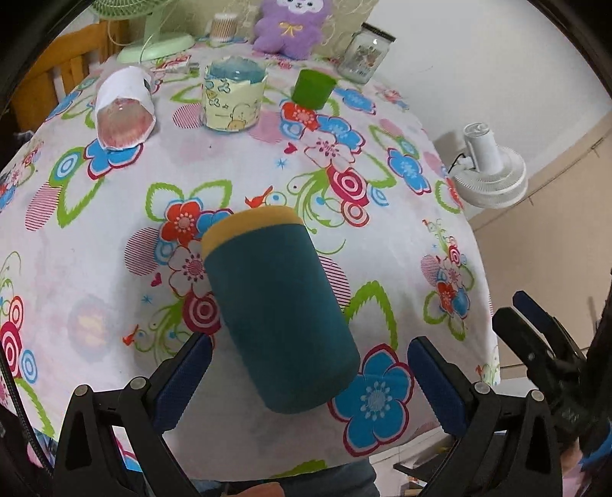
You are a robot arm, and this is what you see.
Q1. From the camera's view, would pushing the white fan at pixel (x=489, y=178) on its left side make it slide toward the dark teal cup at pixel (x=281, y=313)?
A1. no

Q2. If I put my fingers on the right side of the green cup at pixel (x=315, y=86), from the camera's view, are they between the green cup at pixel (x=315, y=86) and the white fan?
A2. yes

Q3. Suppose both were swapped for identical balls at the same spots. Which ball would appear tinier, the white fan or the green cup at pixel (x=315, y=86)?
A3. the white fan

Q4. Would a line sliding down from the top of the photo reach the dark teal cup at pixel (x=281, y=313) before the white fan?
A4. no

Q5. To stretch a string straight from the camera to one object, which needs the shorter string, the dark teal cup at pixel (x=281, y=313) or the green cup at pixel (x=315, y=86)?
A5. the dark teal cup

Q6. In a coordinate system for this image where y increases upward, would the green cup at pixel (x=315, y=86) get a higher y value than the dark teal cup at pixel (x=281, y=313)?
A6. yes

